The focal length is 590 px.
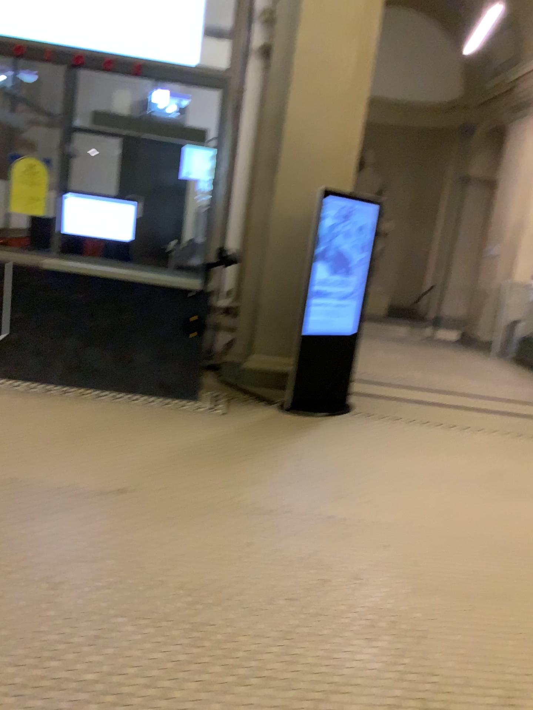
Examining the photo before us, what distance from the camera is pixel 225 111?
14.5ft

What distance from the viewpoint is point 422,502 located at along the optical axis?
3342 mm

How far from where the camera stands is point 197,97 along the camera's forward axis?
4629 millimetres

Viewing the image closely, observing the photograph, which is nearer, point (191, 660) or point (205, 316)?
point (191, 660)

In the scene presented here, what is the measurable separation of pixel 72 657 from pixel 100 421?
2165mm

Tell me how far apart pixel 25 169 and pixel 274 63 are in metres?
2.05

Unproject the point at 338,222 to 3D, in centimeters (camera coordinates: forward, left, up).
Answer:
(464, -58, 99)

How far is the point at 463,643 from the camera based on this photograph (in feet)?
7.11

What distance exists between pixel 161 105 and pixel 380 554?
3710 mm

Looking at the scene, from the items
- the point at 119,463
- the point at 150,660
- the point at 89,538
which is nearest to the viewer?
the point at 150,660

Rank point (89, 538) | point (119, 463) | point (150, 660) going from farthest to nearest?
point (119, 463) > point (89, 538) > point (150, 660)

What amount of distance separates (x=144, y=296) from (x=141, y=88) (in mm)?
1622

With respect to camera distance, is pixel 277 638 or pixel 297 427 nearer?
pixel 277 638

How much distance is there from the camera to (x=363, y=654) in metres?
2.04

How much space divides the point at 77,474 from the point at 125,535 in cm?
65

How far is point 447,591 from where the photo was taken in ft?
8.17

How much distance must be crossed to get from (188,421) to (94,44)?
3000 millimetres

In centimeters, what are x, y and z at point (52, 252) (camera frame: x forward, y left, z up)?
(455, 164, 73)

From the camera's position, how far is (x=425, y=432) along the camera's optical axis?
4.60 metres

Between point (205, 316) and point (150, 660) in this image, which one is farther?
point (205, 316)

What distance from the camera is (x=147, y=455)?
3482 millimetres

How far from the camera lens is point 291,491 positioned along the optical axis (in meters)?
3.27

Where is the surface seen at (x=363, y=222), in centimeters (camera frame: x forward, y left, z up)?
(477, -80, 102)
